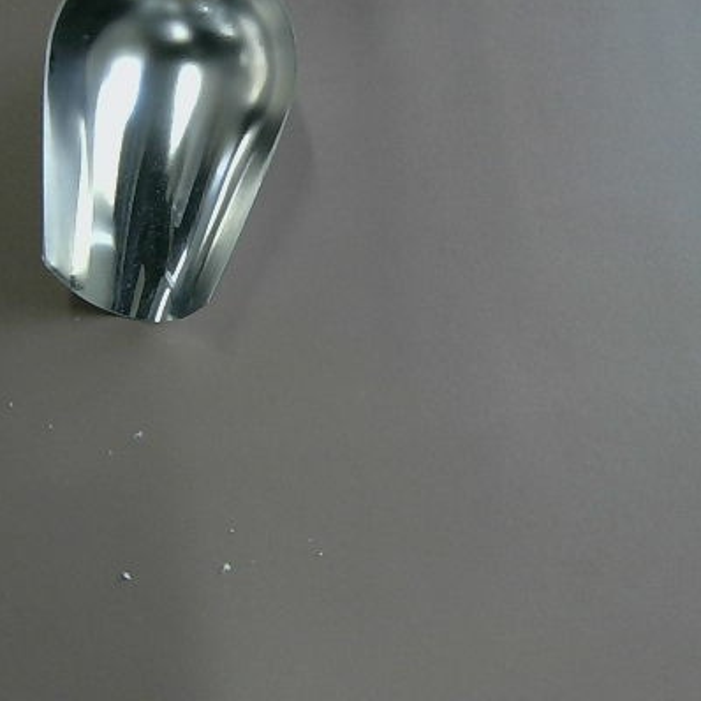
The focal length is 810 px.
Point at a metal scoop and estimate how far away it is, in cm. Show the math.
Pixel: (173, 57)
Edge pixels: (46, 85), (291, 91)
Size in pixels = √((291 − 46)² + (91 − 85)²) = 245 px
Real size ≈ 9.7 cm
Depth = focal length × real size ÷ size in pixels = 810 × 9.7 ÷ 245 = 32.1 cm
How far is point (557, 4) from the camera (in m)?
0.361
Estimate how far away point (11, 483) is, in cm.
33.0
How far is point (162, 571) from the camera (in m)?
0.326
